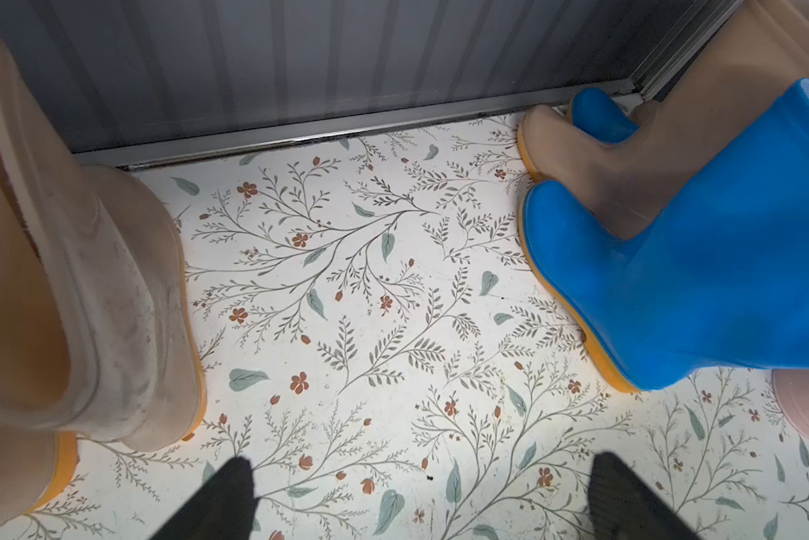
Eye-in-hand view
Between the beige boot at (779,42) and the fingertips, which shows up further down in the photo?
The fingertips

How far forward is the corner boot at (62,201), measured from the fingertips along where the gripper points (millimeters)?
72 mm

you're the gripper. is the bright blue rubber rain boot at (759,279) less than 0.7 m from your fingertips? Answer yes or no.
Yes

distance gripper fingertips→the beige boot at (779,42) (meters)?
0.40 m

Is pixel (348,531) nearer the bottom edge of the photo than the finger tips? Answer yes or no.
Yes

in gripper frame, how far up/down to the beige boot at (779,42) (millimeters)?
Up 70 mm

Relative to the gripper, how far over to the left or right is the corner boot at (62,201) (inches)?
Left 5 in

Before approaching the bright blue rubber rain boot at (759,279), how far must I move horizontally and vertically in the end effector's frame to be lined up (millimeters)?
Right 240 mm, down 68 mm

